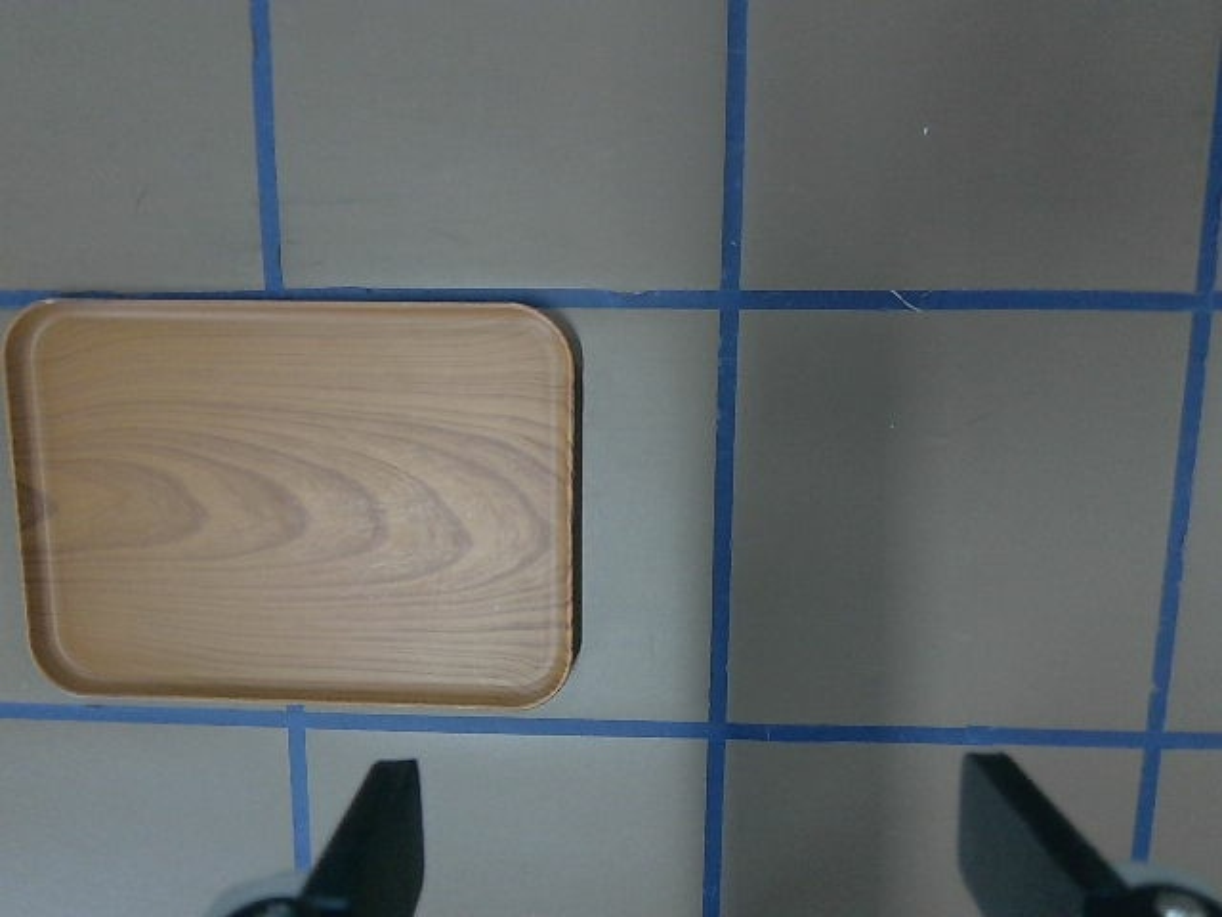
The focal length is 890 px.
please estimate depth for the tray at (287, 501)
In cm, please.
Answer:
48.9 centimetres
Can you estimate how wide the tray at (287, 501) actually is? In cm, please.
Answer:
31.1 centimetres
